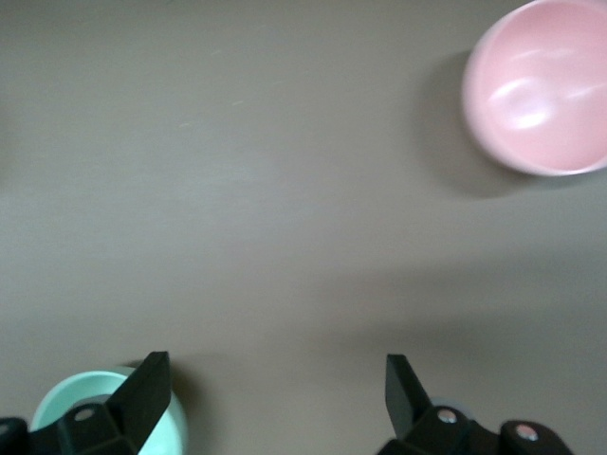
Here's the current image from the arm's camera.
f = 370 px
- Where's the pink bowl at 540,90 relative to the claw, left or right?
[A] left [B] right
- B
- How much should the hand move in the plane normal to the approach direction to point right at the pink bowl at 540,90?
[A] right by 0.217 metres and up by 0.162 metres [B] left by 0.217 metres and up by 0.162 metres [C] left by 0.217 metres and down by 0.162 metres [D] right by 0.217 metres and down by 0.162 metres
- A
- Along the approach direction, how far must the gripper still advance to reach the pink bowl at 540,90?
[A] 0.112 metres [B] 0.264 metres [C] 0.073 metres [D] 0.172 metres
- D
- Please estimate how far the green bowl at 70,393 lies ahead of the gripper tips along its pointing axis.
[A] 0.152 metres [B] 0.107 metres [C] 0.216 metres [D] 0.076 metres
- A
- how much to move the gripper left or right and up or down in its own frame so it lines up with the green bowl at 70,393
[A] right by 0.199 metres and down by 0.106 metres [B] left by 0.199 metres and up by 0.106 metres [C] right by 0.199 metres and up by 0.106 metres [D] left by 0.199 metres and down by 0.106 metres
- D
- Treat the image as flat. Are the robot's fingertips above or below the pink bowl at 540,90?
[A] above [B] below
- B
